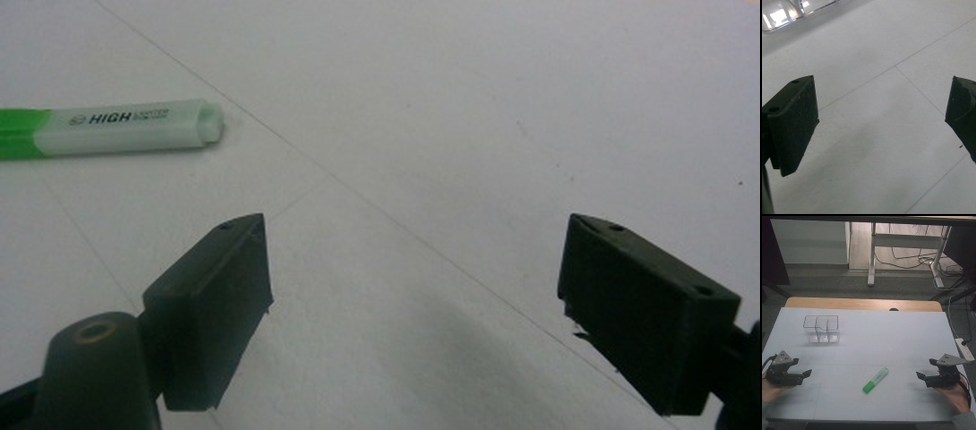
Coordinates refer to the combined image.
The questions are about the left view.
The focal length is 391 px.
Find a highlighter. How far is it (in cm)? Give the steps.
Position in the image: (117, 129)
Edges: (110, 106), (112, 153)
Size in pixels = √((112 − 110)² + (153 − 106)²) = 47 px
Real size ≈ 2.3 cm
Depth = focal length × real size ÷ size in pixels = 391 × 2.3 ÷ 47 = 19.1 cm
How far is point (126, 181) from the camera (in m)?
0.178
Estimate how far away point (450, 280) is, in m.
0.147
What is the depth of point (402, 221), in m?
0.163
